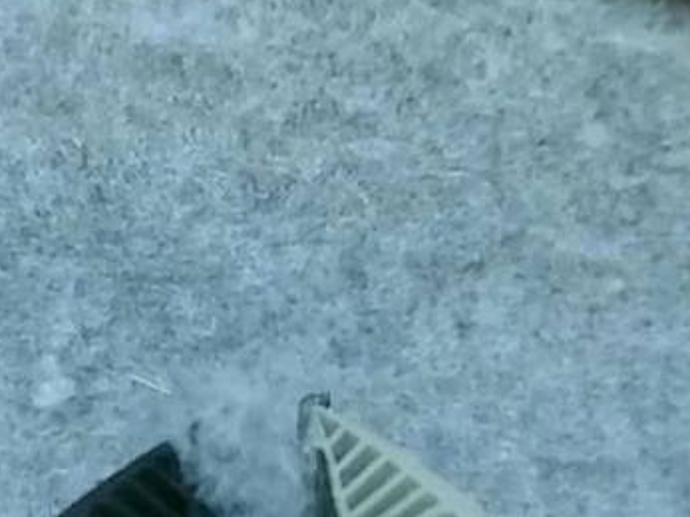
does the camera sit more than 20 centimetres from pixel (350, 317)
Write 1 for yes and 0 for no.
0
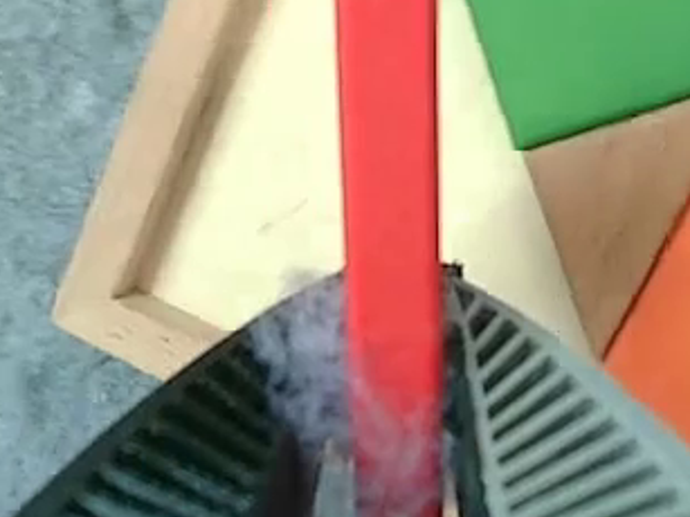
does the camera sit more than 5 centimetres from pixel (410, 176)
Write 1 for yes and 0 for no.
1
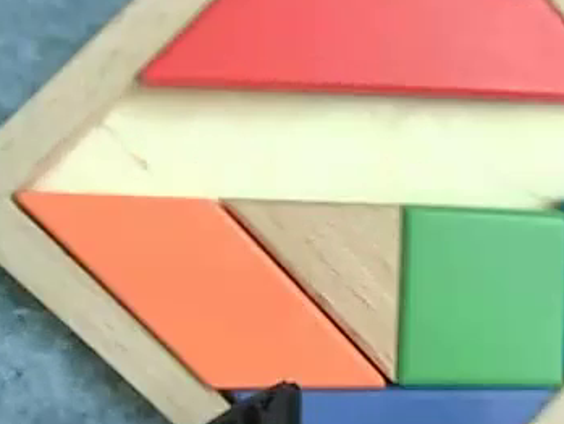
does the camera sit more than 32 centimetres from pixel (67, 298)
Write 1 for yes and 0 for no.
0
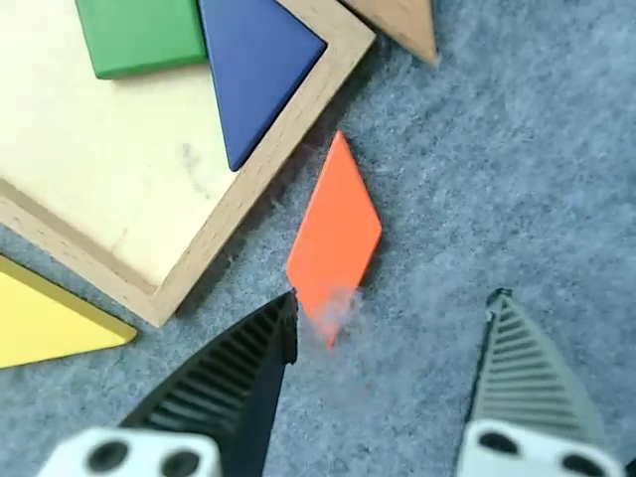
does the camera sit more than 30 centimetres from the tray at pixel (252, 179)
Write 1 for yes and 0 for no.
0
